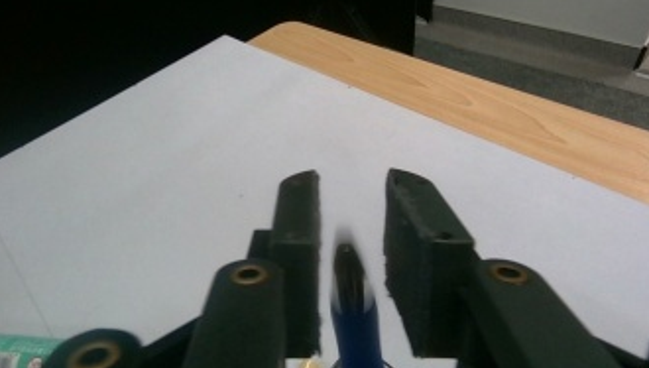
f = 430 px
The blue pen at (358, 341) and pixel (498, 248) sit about 19.3 centimeters from each other.
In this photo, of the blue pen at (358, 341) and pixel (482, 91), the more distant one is pixel (482, 91).
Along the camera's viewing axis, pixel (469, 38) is 167.8 centimeters out.
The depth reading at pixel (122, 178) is 34.5 centimeters.
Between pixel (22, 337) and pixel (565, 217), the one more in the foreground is pixel (22, 337).
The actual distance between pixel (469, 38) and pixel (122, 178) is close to 162.0 centimeters.
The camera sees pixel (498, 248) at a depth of 25.6 centimeters.
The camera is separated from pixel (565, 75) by 142.9 centimeters.
